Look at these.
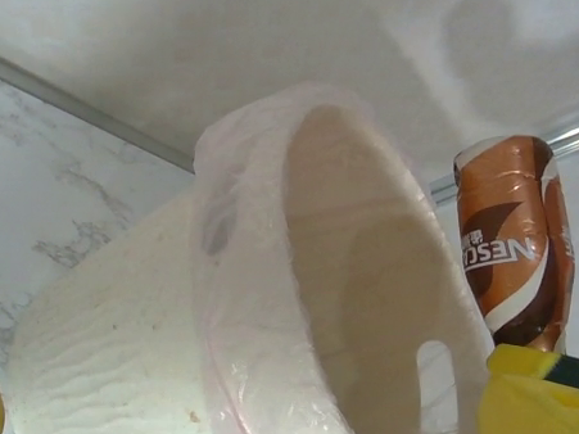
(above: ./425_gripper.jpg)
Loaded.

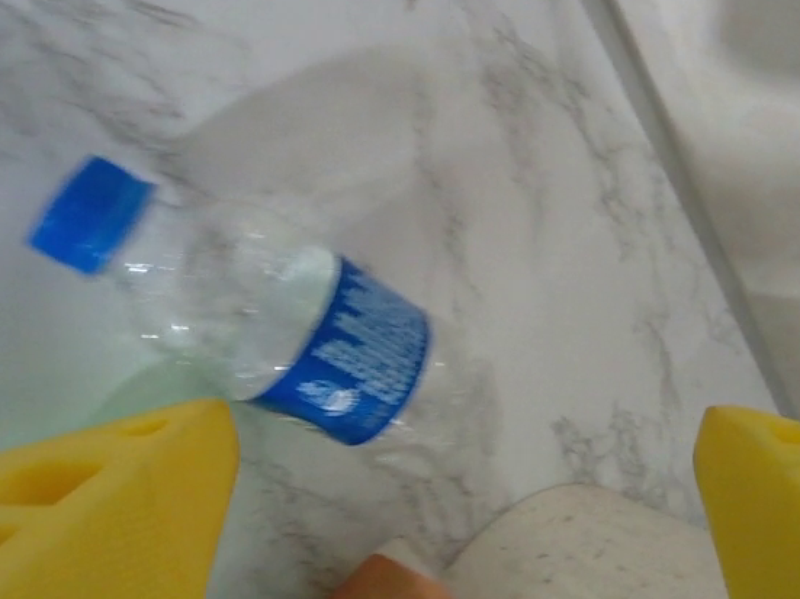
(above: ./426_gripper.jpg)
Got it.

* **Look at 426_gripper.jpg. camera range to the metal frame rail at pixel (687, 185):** 390 mm
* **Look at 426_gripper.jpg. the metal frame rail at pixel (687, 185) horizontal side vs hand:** right
